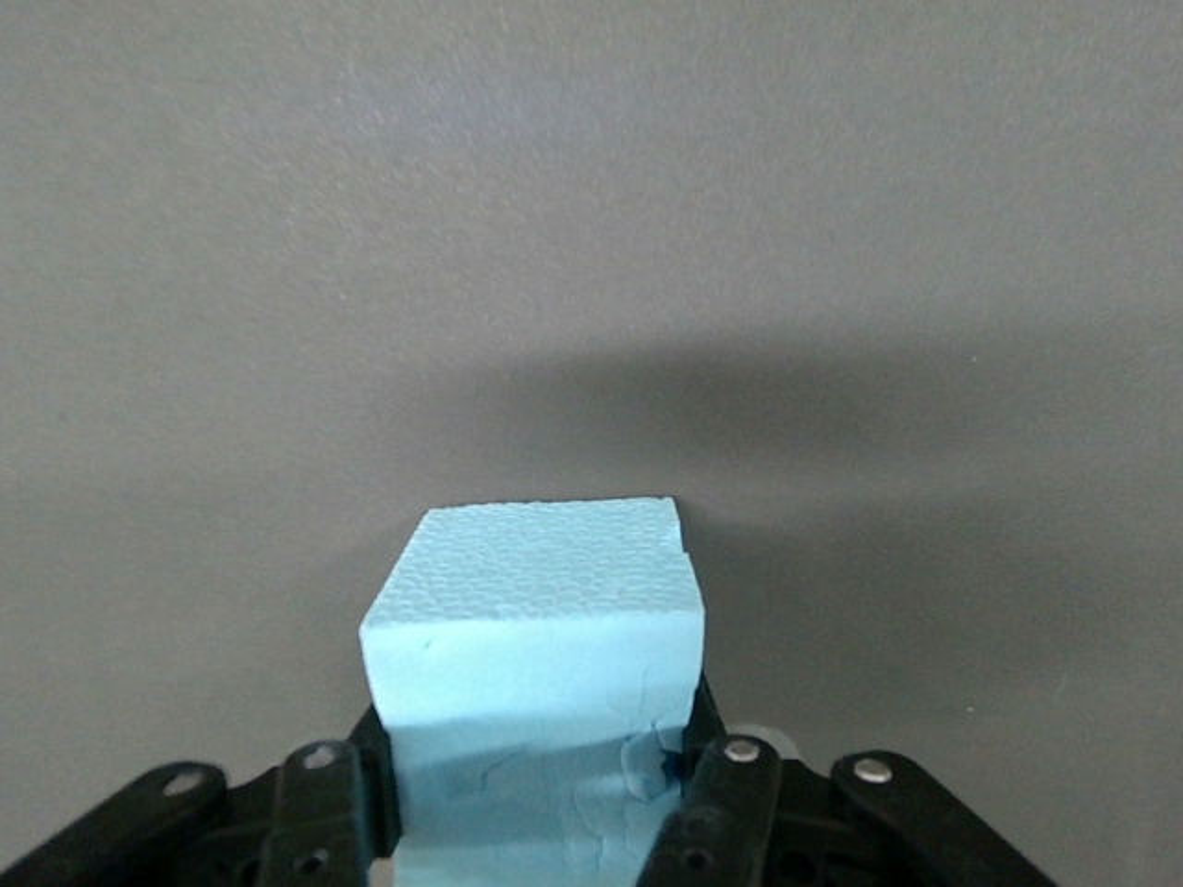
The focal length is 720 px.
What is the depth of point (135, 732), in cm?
19.1
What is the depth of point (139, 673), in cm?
18.7
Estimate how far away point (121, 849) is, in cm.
9.5
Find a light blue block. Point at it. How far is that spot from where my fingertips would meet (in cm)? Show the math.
Where the fingertips would meet: pixel (552, 722), depth ≈ 16.4 cm
Light blue block: pixel (531, 632), depth ≈ 11.7 cm
Ahead = object depth - fingertip depth = 11.7 - 16.4 = -4.7 cm
Right of the fingertips ≈ 0.0 cm
Down from the fingertips ≈ -3.3 cm
Straight-line distance = √(ahead² + right² + down²) = √((-4.7)² + 0.0² + (-3.3)²) = 5.7 cm
